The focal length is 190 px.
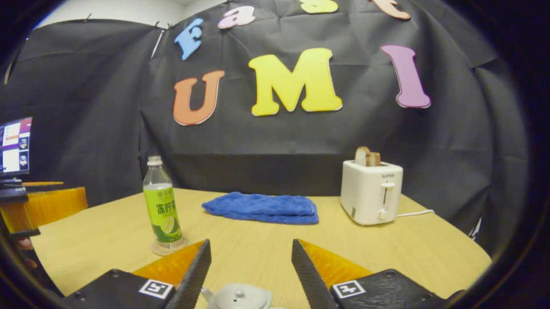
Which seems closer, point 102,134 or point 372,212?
point 372,212

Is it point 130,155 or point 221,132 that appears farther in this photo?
point 130,155

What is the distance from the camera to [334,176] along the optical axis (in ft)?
2.102

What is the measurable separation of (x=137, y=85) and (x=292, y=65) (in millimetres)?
1007

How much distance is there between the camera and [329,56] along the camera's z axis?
60.9 centimetres

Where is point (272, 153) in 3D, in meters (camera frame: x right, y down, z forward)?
(-0.008, -0.004, 0.693)

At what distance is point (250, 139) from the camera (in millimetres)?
721

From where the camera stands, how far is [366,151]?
47.8 cm

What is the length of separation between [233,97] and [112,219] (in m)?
0.715

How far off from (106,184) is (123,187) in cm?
12.0

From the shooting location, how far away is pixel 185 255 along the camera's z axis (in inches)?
3.94

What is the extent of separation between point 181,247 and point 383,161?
0.685m

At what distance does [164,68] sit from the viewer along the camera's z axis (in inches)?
34.80

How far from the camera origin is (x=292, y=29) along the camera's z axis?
65.8cm

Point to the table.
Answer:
[429, 249]

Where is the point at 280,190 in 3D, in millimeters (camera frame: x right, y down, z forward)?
(24, 159, 704)

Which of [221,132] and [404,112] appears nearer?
[404,112]

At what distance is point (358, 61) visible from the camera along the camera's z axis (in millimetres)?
571
